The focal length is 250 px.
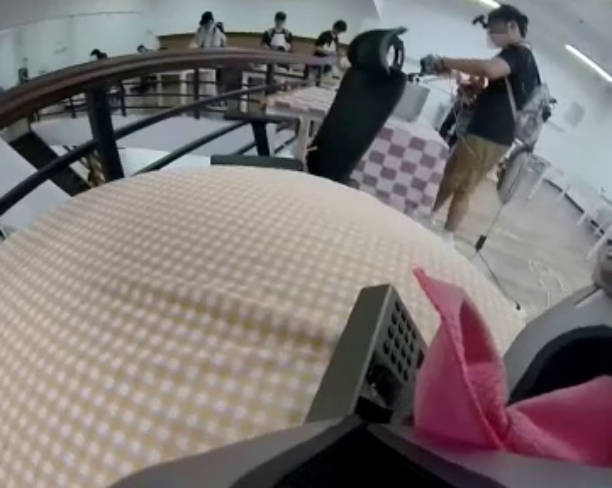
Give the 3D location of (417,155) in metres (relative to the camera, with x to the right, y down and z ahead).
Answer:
(0.530, -0.457, 1.169)

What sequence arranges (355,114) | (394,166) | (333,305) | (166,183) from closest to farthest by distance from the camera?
(333,305) → (166,183) → (355,114) → (394,166)

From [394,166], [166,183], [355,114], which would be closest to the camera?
[166,183]

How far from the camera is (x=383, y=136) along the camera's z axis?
1.15 m

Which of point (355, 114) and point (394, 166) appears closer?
point (355, 114)

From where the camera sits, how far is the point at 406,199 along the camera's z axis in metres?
1.31

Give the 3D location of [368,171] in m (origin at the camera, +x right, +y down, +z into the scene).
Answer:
(0.302, -0.367, 1.249)

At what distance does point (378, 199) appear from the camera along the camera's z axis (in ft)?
4.33

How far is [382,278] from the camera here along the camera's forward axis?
0.33 meters

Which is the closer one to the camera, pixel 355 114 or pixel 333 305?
pixel 333 305

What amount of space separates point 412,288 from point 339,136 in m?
0.60

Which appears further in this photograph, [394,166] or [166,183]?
[394,166]

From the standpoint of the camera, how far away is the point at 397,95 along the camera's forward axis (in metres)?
0.58

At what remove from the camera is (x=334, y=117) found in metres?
0.81

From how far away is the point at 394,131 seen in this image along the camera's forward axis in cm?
113.1

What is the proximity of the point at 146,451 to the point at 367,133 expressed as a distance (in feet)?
2.47

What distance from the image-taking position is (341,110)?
77.4 centimetres

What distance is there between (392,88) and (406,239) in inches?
17.09

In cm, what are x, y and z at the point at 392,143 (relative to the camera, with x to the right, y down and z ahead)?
(39.3, -49.5, 115.9)

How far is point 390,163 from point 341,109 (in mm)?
539

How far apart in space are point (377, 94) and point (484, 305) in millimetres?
594

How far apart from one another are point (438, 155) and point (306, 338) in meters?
1.23

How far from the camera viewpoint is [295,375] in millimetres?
226
